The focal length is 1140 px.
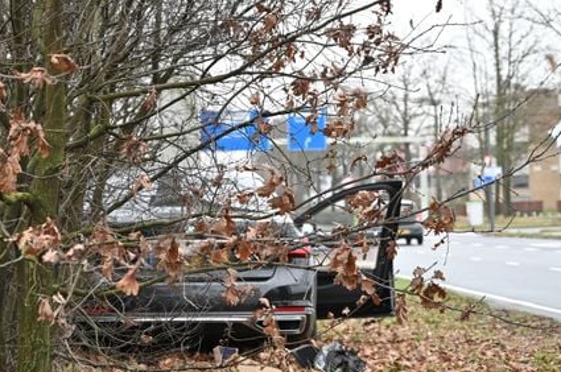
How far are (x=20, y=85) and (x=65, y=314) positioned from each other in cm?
154

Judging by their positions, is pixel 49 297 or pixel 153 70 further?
pixel 153 70

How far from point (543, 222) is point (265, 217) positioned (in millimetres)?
57424

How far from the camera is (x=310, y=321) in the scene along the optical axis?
1001 centimetres

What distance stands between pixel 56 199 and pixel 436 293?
1829mm

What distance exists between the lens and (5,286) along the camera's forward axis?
6.44 meters

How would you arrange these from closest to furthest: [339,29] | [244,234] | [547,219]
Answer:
[244,234] < [339,29] < [547,219]

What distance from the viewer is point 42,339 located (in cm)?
538

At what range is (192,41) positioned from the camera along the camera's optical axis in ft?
22.5

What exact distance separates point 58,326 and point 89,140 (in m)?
0.94

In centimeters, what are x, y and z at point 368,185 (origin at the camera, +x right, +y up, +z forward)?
(46, 0, 589)

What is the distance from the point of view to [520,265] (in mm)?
25984

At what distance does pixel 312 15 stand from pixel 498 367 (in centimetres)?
416

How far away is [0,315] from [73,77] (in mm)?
1382

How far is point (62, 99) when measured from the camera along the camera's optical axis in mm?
5413

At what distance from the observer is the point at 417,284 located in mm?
5081

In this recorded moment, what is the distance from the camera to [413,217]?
17.6 ft

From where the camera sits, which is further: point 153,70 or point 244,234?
point 153,70

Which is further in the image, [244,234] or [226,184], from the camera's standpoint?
[226,184]

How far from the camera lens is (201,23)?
22.7 feet

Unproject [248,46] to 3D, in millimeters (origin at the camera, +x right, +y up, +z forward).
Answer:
(-175, 767, 6316)

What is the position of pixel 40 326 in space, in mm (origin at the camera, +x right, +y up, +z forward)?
(-1142, -667, 5363)

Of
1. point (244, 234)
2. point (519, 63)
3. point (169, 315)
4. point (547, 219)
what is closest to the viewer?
point (244, 234)
